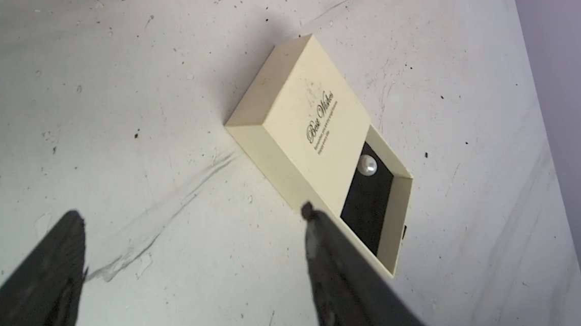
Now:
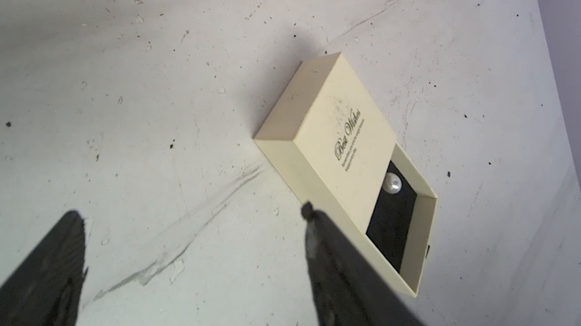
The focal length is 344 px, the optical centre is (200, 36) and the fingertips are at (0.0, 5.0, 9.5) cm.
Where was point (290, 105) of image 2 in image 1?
[261, 90]
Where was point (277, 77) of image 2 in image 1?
[249, 62]
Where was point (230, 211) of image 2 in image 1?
[200, 200]
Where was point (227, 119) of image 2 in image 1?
[195, 106]
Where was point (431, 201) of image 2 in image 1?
[408, 182]
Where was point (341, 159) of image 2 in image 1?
[314, 142]
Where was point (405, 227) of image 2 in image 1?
[382, 208]
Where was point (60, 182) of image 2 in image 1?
[13, 177]
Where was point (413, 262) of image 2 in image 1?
[390, 243]
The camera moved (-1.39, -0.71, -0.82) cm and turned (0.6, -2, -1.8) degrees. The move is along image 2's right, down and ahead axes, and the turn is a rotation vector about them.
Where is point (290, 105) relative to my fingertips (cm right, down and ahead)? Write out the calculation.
Same point in image 1: (261, 90)
Lens distortion: small
Corrected for the turn = (261, 90) rotated by (-0.6, 2, 1.8) degrees = (272, 96)
Disparity in x = 272 - 290 = -18 px
Pixels from centre = 272 - 200 = 72 px
Depth = (focal length * move right - pixels from centre * move ahead) / disparity = (344 * (-1.39) - 72 * (-0.82)) / (-18) = (-478.16 - (-59.04)) / (-18) = -419.12 / (-18) = 23.3 cm
Right of the camera ≈ 6.2 cm
Down from the camera ≈ 4.4 cm
Offset = (right, down, depth) - fingertips = (6.2, 4.4, 23.3) - (0.0, 5.0, 9.5) = (6.2, -0.6, 13.8) cm
Would the fingertips close on that exact spot? no
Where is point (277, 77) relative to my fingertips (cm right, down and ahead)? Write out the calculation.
Same point in image 1: (249, 62)
Lens distortion: small
Corrected for the turn = (249, 62) rotated by (-0.6, 2, 1.8) degrees = (260, 68)
Disparity in x = 260 - 277 = -17 px
Pixels from centre = 260 - 200 = 60 px
Depth = (focal length * move right - pixels from centre * move ahead) / disparity = (344 * (-1.39) - 60 * (-0.82)) / (-17) = (-478.16 - (-49.2)) / (-17) = -428.96 / (-17) = 25.2 cm
Right of the camera ≈ 5.7 cm
Down from the camera ≈ 2.8 cm
Offset = (right, down, depth) - fingertips = (5.7, 2.8, 25.2) - (0.0, 5.0, 9.5) = (5.7, -2.2, 15.7) cm
Would the fingertips close on that exact spot? no
